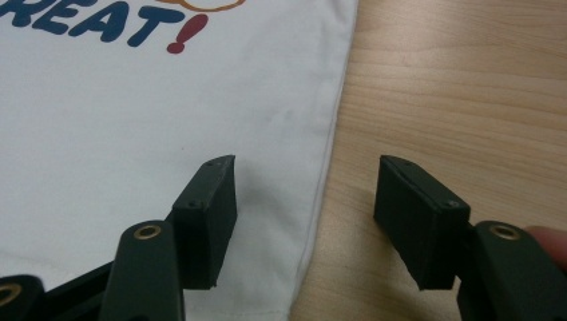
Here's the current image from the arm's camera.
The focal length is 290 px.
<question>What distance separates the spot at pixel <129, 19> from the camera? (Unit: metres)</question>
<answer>Approximately 0.171 m.</answer>
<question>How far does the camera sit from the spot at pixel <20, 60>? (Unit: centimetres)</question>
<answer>Roughly 15.3 cm.</answer>
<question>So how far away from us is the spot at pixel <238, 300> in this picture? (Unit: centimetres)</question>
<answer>It's 9.4 cm away.</answer>
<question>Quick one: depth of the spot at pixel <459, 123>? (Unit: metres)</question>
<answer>It's about 0.131 m away.</answer>
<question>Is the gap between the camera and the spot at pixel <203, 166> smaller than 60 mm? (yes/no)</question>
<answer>No</answer>
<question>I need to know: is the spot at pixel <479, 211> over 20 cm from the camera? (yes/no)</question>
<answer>No</answer>
